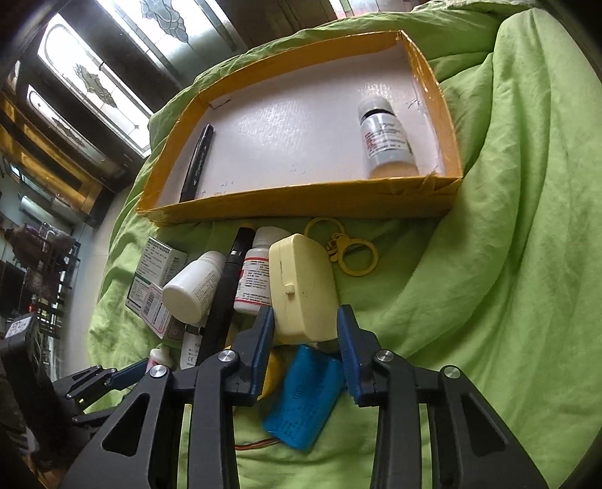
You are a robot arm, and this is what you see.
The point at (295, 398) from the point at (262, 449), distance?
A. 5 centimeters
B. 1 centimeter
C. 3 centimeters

A

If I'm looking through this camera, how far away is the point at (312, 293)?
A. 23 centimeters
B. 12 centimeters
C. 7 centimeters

B

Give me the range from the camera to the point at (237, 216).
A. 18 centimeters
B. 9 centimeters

A

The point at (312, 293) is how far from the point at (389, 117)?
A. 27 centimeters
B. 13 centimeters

B

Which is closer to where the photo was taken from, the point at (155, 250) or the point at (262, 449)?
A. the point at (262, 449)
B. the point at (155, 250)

A

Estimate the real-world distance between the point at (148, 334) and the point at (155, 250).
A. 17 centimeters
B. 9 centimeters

B

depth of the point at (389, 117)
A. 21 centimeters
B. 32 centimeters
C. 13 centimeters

C

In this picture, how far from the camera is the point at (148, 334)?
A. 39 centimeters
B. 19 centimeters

B

